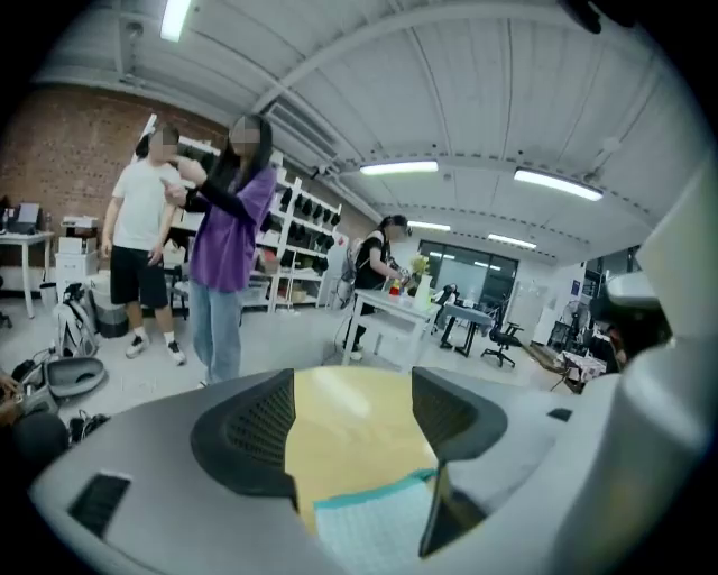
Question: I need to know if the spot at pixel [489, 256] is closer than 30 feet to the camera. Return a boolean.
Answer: True

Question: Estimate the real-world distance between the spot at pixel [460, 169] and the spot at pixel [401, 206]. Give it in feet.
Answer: 8.4 feet

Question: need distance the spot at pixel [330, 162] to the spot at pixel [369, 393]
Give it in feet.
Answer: 10.7 feet

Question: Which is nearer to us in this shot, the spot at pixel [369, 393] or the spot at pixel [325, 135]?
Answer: The spot at pixel [369, 393]

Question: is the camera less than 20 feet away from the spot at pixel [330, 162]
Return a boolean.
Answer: True

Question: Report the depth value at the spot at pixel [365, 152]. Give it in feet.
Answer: 8.1 feet

